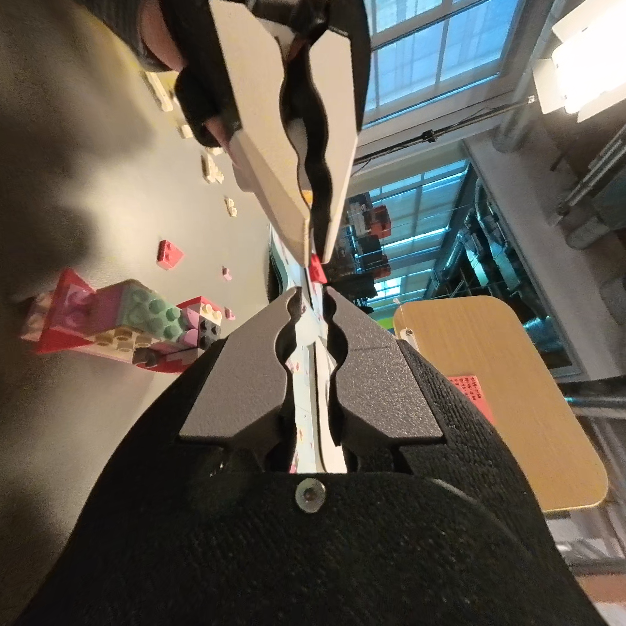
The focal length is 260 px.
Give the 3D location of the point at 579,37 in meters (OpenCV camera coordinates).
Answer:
(0.789, -0.817, 0.777)

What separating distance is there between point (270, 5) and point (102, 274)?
0.446 feet

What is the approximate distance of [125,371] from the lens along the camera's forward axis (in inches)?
4.64

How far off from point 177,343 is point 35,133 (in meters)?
0.101

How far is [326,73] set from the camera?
0.387 ft

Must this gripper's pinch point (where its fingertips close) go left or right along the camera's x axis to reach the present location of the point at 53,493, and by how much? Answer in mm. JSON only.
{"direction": "left", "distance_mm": 83}

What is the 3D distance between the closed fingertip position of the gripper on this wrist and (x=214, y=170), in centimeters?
17.5

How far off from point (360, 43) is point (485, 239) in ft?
15.982

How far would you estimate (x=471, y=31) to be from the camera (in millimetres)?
2600

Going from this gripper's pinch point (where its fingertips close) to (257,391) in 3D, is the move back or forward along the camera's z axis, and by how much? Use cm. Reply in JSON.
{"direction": "back", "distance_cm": 7.7}

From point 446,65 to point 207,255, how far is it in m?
4.021

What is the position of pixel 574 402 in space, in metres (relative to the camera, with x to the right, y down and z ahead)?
(2.567, 0.876, 2.580)

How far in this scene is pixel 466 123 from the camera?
0.906 meters

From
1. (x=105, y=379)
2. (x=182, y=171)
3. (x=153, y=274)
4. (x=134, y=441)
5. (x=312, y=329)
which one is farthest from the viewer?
(x=312, y=329)

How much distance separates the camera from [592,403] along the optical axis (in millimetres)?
2405

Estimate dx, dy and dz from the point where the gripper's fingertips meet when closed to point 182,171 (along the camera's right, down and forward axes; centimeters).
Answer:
(-9.8, -9.3, 4.5)

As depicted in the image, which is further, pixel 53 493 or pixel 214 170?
pixel 214 170

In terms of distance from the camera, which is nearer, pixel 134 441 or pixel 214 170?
pixel 134 441

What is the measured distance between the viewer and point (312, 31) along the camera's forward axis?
0.118m

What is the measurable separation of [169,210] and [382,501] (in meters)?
0.194

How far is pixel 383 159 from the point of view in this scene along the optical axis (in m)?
3.295

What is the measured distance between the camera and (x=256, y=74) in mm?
103

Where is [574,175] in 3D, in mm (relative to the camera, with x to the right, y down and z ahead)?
(2747, -1444, 2754)

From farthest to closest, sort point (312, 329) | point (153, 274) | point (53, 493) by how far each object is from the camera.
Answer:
point (312, 329) > point (153, 274) > point (53, 493)

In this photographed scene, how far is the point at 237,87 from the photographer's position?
0.100 metres

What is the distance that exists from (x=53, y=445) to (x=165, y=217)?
13.3cm

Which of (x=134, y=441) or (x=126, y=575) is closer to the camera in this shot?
(x=126, y=575)
